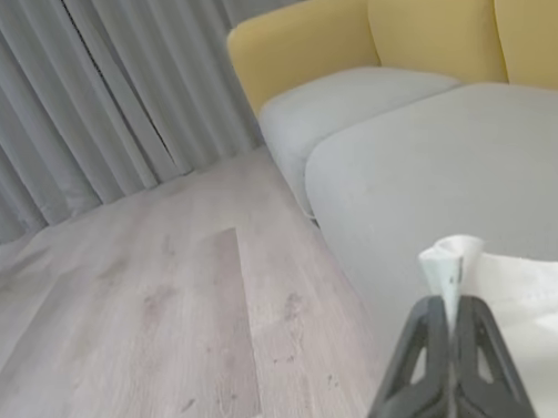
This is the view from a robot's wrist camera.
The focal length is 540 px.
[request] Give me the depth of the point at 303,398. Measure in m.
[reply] 1.035m.
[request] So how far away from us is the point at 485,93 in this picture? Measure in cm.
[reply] 119.0cm.
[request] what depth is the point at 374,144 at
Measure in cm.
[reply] 110.6cm.
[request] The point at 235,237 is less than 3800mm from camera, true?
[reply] Yes.
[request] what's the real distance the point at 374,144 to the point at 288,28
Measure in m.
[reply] 1.572m.
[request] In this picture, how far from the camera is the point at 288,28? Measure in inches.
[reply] 99.7in.
